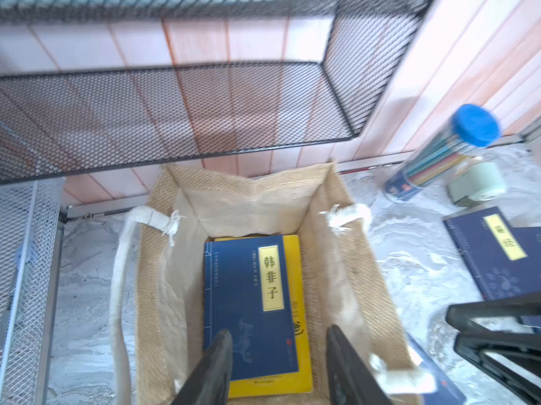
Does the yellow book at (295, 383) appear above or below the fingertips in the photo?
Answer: The yellow book at (295, 383) appears below the fingertips in the photo.
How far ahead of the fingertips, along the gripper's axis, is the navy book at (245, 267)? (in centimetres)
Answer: Estimated 22.0 centimetres.
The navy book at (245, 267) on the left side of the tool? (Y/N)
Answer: Y
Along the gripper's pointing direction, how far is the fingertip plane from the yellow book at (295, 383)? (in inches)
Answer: 4.4 inches forward.
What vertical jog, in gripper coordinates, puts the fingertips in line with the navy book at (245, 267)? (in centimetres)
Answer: You'd move 15.7 centimetres down.
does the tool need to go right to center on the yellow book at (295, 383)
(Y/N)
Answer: Y
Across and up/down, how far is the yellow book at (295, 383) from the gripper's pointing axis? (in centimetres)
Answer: You'd move 2.2 centimetres right and 25.1 centimetres down.
